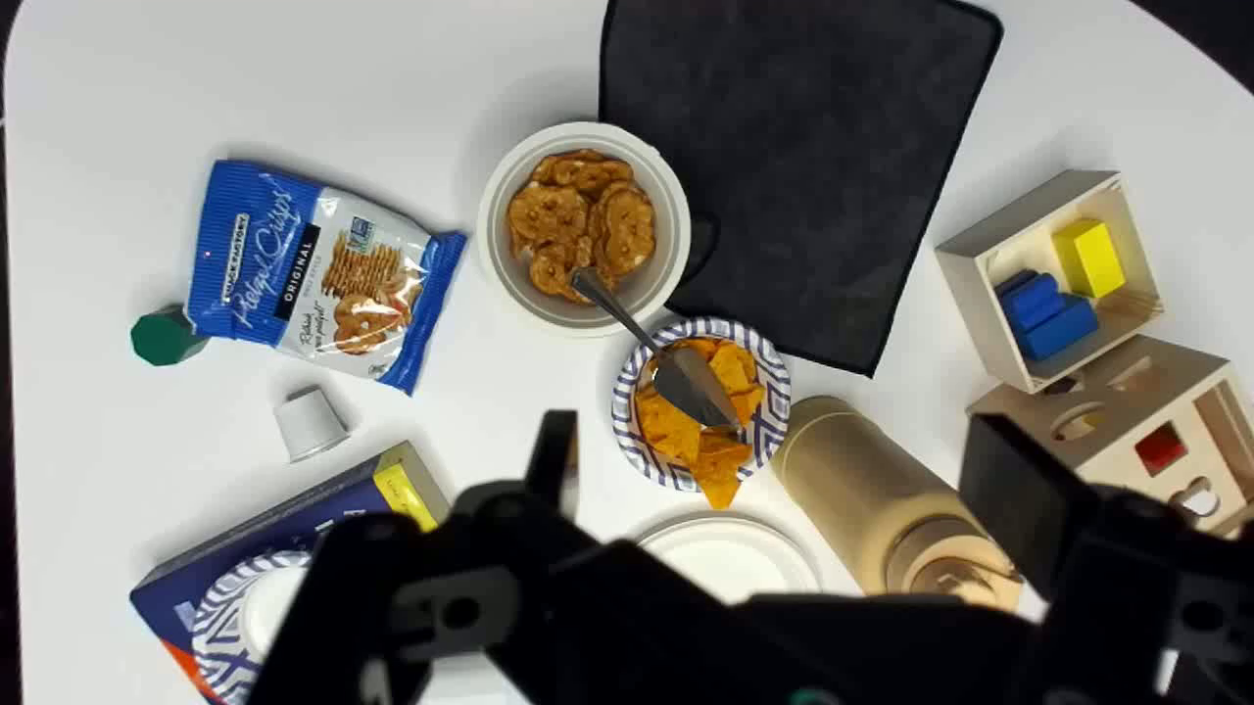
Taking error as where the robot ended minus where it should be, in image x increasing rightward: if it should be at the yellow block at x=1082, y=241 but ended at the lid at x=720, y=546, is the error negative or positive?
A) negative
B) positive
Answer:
A) negative
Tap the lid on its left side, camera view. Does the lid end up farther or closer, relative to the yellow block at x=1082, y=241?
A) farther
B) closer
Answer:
B) closer
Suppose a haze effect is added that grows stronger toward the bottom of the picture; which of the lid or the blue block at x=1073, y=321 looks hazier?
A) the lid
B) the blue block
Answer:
A) the lid
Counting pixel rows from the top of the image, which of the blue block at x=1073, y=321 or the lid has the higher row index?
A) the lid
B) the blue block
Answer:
A) the lid
